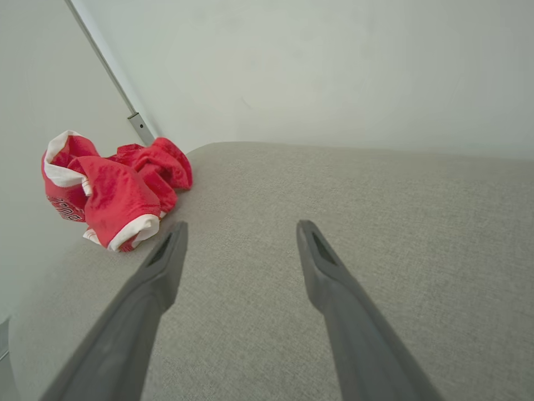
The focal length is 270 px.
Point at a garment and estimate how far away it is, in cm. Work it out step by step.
Pixel: (110, 192)
Edge pixels: (45, 187), (176, 197)
Apparent size = √((176 - 45)² + (197 - 187)²) = 131 px
True size ≈ 17.0 cm
Distance from the camera = focal length × true size / apparent size = 270 × 17.0 / 131 = 35.0 cm
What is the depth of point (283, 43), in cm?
50.0
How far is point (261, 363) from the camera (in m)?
0.188
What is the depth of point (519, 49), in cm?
30.9
